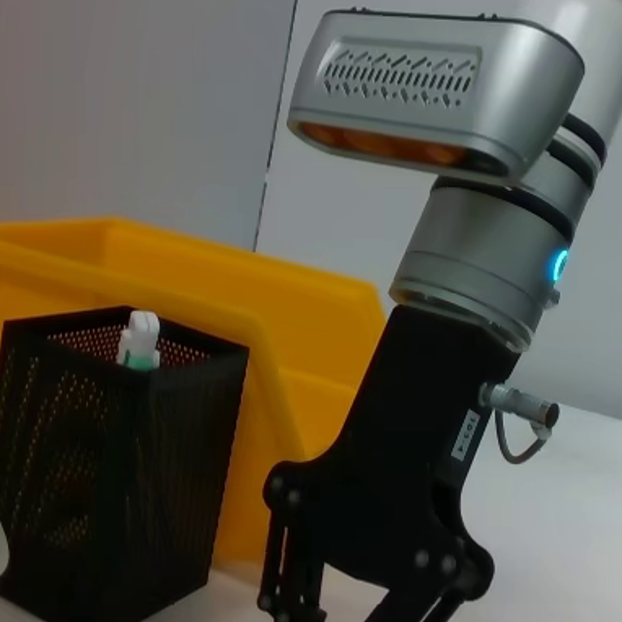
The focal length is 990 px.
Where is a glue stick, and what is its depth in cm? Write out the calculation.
Pixel: (140, 339)
Edge pixels: (138, 311), (138, 370)
Size in pixels = 370 - 311 = 59 px
True size ≈ 2.2 cm
Distance = focal length * true size / size in pixels = 990 * 2.2 / 59 = 36.9 cm
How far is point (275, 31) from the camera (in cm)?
90.4
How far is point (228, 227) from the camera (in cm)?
90.5
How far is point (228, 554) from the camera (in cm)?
46.4
